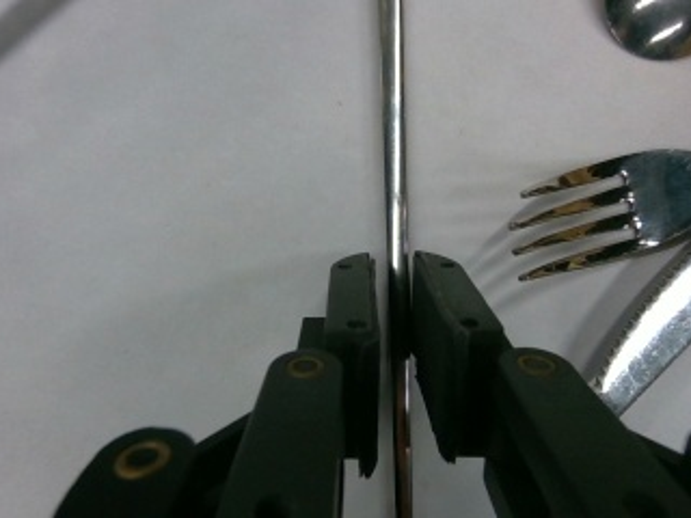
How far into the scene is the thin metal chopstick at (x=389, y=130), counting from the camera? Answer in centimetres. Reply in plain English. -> The thin metal chopstick at (x=389, y=130) is at a depth of 10.9 centimetres.
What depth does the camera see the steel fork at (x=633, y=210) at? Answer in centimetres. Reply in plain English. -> In this image, the depth of the steel fork at (x=633, y=210) is roughly 10.9 centimetres.
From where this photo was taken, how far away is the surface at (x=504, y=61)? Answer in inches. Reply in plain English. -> Looking through the camera, the surface at (x=504, y=61) is about 4.4 inches away.
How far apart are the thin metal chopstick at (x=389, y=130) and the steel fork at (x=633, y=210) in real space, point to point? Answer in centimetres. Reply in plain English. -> The thin metal chopstick at (x=389, y=130) and the steel fork at (x=633, y=210) are 6.1 centimetres apart.
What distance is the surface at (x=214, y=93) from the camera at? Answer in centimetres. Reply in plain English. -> Relative to the camera, the surface at (x=214, y=93) sits at a depth of 10.8 centimetres.
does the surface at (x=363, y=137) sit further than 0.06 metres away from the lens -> Yes
